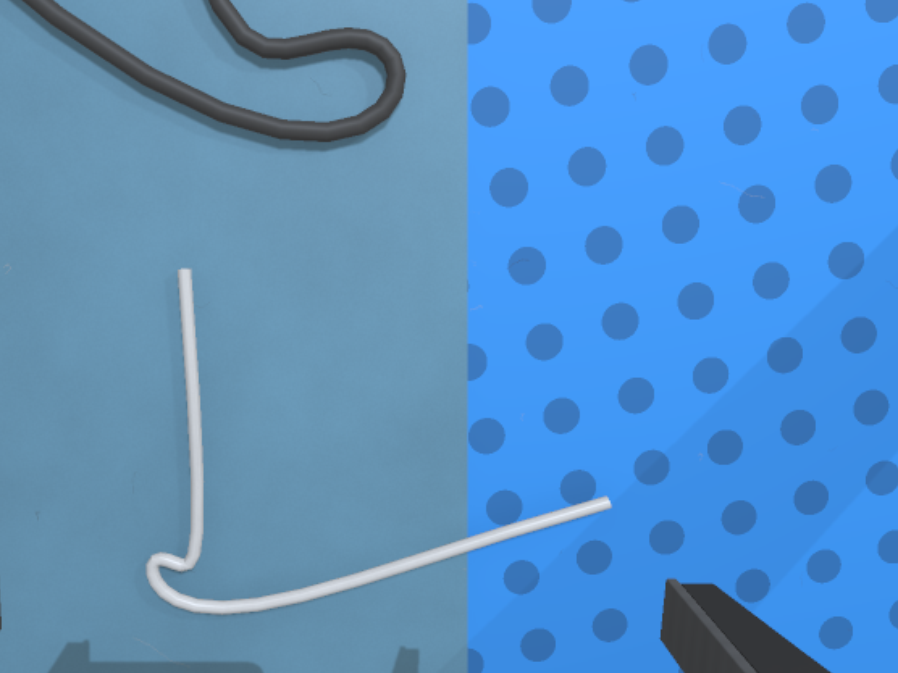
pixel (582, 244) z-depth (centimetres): 22
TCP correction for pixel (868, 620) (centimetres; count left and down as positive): -18, +9
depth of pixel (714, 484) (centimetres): 23
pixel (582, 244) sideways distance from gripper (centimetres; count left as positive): -8
